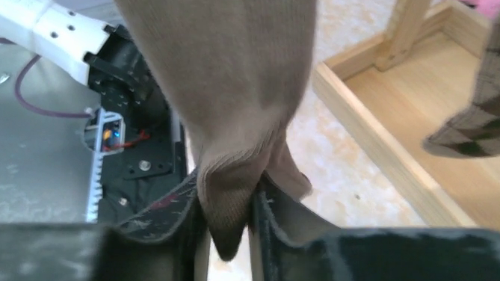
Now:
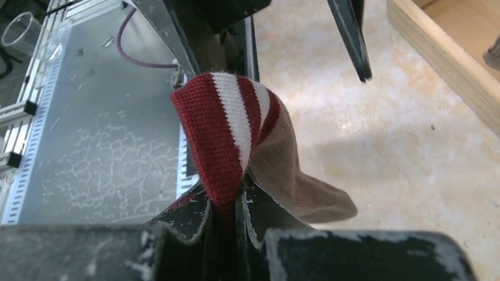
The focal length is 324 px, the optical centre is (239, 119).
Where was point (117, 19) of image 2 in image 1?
[19, 53]
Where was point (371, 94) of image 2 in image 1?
[299, 160]
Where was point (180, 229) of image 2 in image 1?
on the gripper
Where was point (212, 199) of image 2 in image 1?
on the gripper
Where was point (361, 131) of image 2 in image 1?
hidden
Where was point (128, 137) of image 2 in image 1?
[19, 200]
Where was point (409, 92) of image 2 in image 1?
[335, 160]
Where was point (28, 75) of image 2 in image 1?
out of view
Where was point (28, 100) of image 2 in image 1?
out of view
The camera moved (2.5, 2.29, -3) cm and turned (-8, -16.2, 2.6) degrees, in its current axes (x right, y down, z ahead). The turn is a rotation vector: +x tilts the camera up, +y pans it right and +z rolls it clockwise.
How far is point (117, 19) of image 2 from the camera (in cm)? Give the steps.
In image 1: (19, 53)
Lens distortion: small
With the camera's turn undone = (19, 53) rotated by (8, 16.2, -2.6) degrees = (126, 24)
Disparity in x = 126 − 117 = 9 px, too small to triangulate
Estimated depth ≈ 72.8 cm
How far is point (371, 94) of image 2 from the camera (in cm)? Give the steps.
In image 1: (299, 160)
Lens distortion: small
With the camera's turn undone = (299, 160) rotated by (8, 16.2, -2.6) degrees = (402, 111)
Disparity in x = 402 − 371 = 31 px
Pixels from centre = 402 − 239 = 163 px
Depth = (focal length × move right − pixels from centre × move ahead) ÷ disparity = (324 × 2.5 − 163 × (-3)) ÷ 31 = (810 − (-489)) ÷ 31 = 1299 ÷ 31 = 41.9 cm
